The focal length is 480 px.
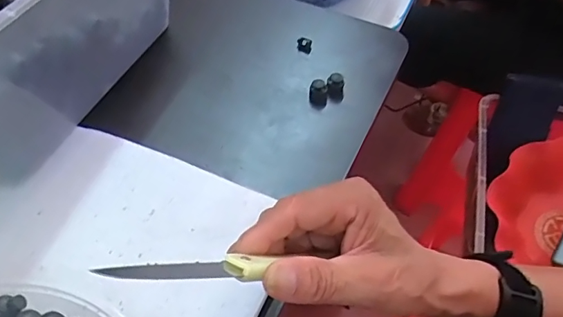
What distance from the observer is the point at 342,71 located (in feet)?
1.612

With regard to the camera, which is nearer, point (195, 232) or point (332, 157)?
point (195, 232)

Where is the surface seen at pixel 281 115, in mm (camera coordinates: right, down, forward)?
(0, -40, 451)

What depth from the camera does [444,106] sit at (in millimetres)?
1146

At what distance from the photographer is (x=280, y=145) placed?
16.94 inches

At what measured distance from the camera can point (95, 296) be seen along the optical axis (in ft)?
1.103

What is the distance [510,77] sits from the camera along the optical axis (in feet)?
2.032

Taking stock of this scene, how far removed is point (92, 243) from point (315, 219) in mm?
183

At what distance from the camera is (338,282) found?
0.253 metres

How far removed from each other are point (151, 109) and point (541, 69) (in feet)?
2.586

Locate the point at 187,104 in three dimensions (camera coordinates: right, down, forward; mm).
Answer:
(-91, -52, 465)

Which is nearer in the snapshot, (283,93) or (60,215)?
(60,215)

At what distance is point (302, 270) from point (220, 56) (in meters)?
0.297

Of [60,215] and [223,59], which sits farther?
[223,59]

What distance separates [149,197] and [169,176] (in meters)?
0.022

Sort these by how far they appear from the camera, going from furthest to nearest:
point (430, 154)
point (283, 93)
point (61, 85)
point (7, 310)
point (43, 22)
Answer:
1. point (430, 154)
2. point (283, 93)
3. point (61, 85)
4. point (43, 22)
5. point (7, 310)

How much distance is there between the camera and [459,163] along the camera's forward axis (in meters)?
1.138

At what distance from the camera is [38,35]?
0.339m

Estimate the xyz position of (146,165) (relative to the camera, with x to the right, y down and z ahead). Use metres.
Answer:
(-0.109, 0.005, 0.389)

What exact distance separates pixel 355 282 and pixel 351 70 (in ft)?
0.929

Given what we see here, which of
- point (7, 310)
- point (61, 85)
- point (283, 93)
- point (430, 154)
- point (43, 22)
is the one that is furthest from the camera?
point (430, 154)

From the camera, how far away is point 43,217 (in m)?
0.369

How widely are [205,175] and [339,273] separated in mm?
163
